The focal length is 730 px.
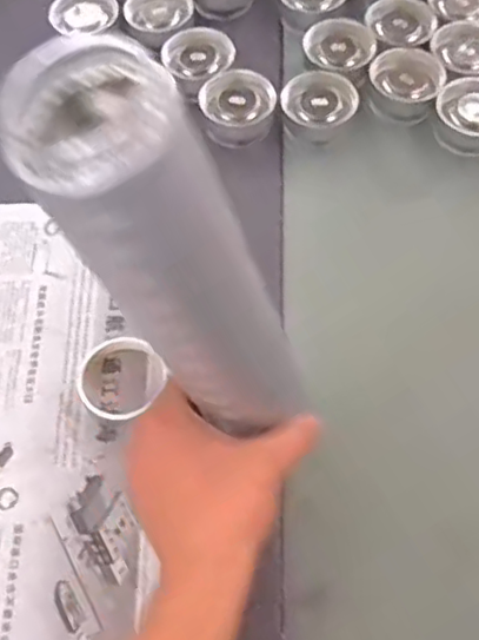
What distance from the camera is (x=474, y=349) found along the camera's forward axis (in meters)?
0.60

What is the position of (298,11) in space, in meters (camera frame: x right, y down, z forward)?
(0.055, -0.290, 0.698)

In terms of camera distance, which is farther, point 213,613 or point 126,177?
point 213,613

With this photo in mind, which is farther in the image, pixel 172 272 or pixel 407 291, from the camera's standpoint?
pixel 407 291

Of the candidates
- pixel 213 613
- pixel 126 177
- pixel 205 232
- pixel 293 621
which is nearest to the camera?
pixel 126 177

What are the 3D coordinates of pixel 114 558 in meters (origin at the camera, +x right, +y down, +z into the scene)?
(-0.082, 0.156, 0.477)

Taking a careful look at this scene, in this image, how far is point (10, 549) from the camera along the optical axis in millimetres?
479

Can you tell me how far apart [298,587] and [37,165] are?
1.145ft

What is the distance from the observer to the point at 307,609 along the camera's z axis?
493 mm

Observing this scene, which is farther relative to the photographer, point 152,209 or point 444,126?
point 444,126

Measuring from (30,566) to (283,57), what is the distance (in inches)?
19.65

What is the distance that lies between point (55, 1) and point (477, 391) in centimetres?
51.3

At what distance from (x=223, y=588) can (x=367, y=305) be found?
327 mm

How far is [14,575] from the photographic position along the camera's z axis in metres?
0.47

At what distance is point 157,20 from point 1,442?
414 mm

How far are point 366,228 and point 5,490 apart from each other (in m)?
0.36

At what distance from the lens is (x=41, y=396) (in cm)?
53.2

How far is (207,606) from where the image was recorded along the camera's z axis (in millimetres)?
361

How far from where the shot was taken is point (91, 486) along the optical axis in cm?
50.0

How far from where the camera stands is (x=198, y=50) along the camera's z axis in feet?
2.18

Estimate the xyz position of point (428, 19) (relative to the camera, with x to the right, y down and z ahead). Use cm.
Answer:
(17.3, -27.5, 68.6)

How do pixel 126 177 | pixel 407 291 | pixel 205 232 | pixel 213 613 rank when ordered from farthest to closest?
pixel 407 291 > pixel 213 613 > pixel 205 232 > pixel 126 177

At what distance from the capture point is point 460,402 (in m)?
0.60
